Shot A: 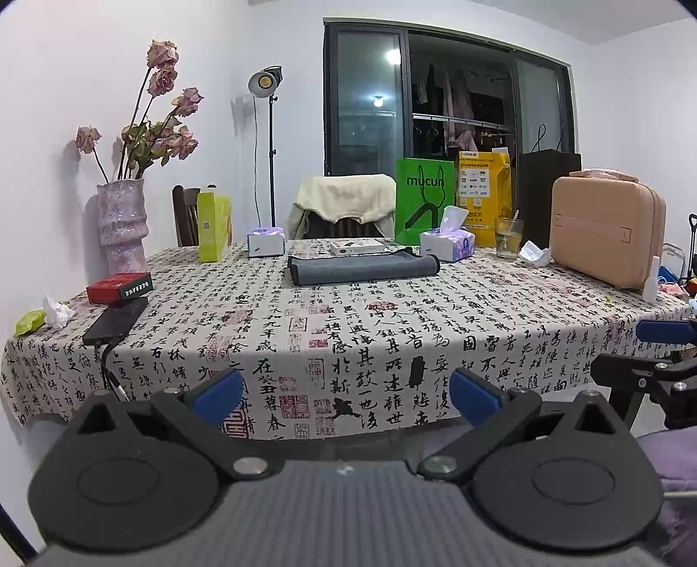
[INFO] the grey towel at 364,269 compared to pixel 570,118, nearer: The grey towel at 364,269
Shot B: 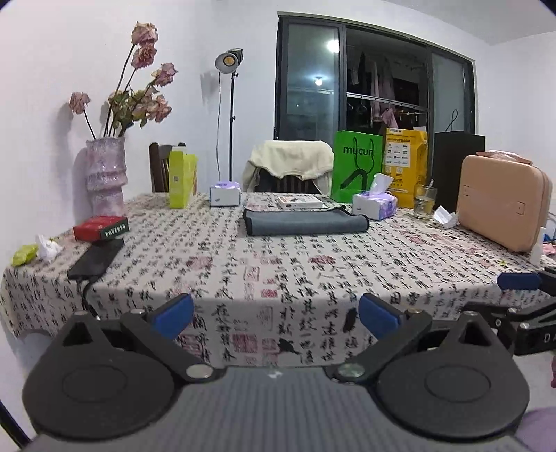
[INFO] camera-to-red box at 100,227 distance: 46.7 cm
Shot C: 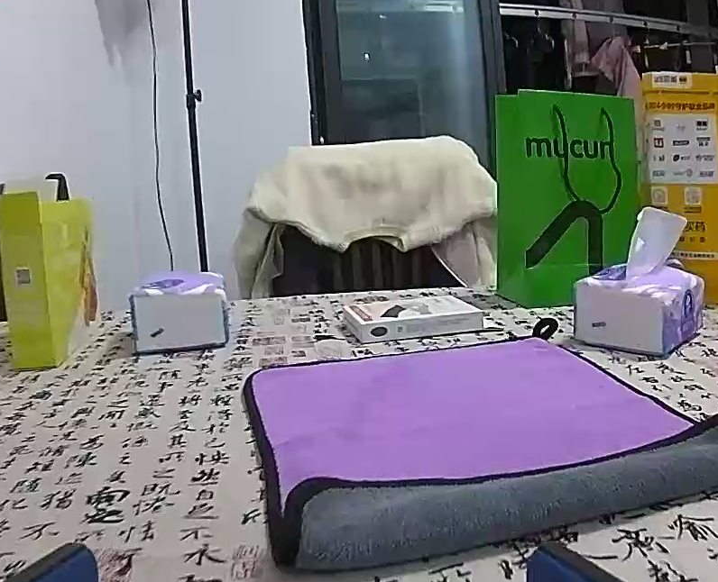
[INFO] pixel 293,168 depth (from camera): 162.0 cm
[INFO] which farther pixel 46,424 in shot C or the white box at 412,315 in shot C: The white box at 412,315 in shot C
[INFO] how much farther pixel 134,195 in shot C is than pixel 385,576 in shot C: 160.8 cm
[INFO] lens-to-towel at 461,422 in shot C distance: 43.5 cm
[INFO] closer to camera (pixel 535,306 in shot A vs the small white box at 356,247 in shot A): Pixel 535,306 in shot A
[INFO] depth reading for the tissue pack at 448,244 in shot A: 74.4 cm
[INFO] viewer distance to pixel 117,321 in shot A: 39.7 cm
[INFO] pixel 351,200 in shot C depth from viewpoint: 164.7 cm
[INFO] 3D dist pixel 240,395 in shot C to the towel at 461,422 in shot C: 18.6 cm
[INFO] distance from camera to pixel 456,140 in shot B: 72.0 cm
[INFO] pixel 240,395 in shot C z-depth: 52.6 cm
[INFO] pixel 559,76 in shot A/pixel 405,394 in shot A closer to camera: Pixel 405,394 in shot A
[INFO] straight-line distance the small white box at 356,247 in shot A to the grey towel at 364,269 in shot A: 25.6 cm
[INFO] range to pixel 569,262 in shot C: 82.3 cm
